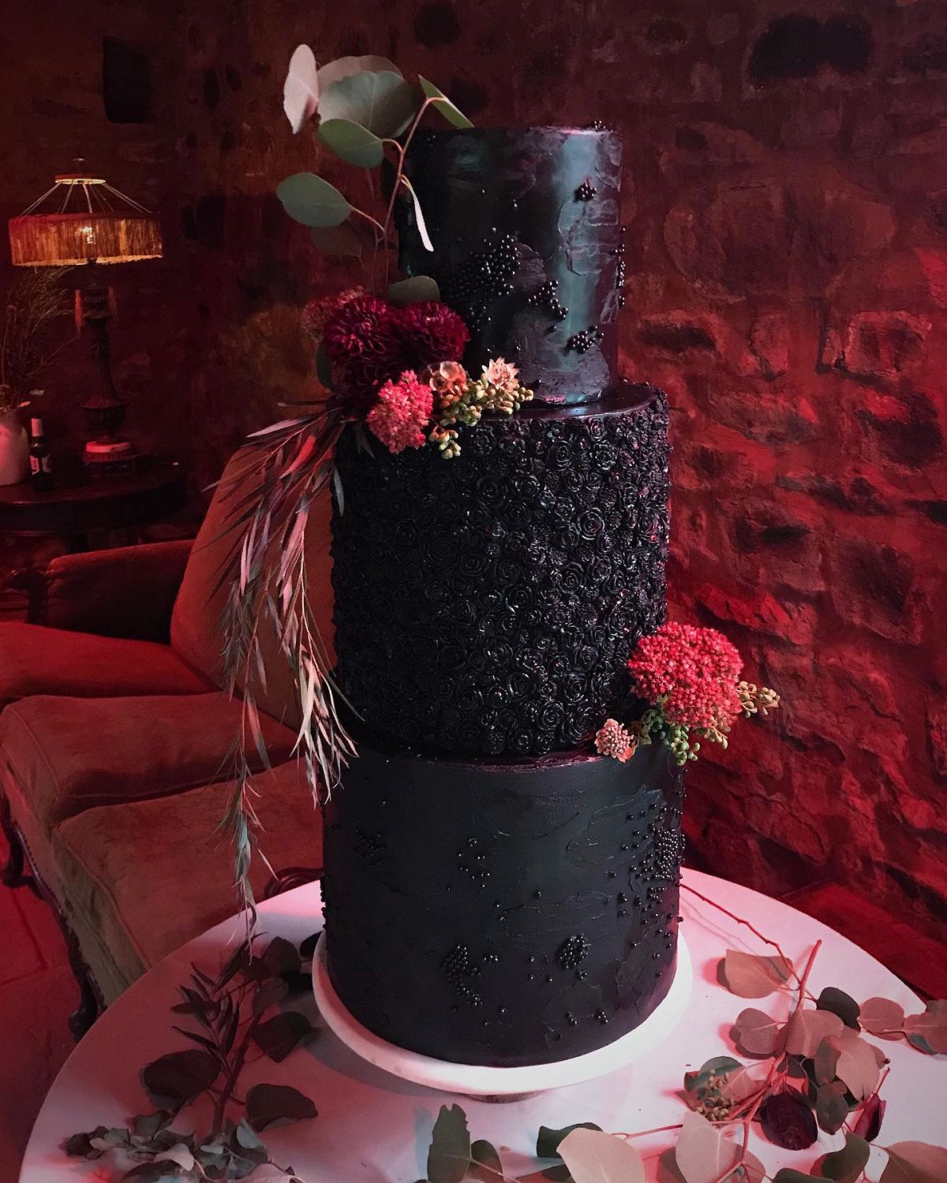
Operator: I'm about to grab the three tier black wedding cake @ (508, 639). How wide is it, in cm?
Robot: 21.1 cm.
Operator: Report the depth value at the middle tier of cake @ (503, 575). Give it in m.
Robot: 1.145 m.
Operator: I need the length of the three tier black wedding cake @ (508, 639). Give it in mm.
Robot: 628 mm.
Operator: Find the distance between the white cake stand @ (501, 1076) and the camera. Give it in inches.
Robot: 46.3 in.
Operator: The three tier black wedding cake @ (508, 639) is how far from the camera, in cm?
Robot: 115.5 cm.
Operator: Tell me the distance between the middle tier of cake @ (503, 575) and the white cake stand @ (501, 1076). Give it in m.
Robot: 0.341 m.
